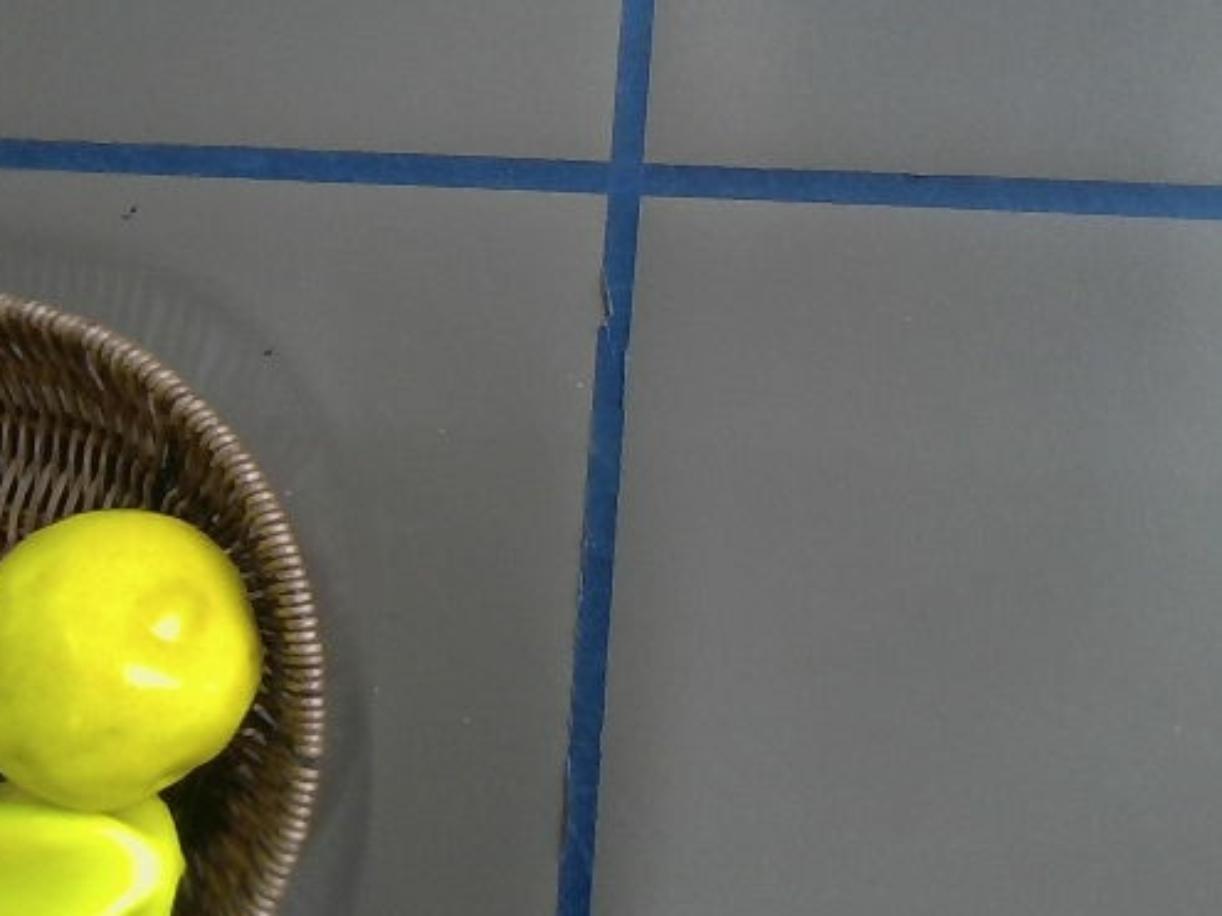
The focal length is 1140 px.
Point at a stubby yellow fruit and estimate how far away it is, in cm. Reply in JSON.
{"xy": [109, 665], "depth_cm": 28.0}
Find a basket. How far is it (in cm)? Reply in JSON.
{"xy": [43, 418], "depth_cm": 35.0}
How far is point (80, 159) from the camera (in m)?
0.368
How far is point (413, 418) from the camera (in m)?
0.353
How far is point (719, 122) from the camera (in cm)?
35.1
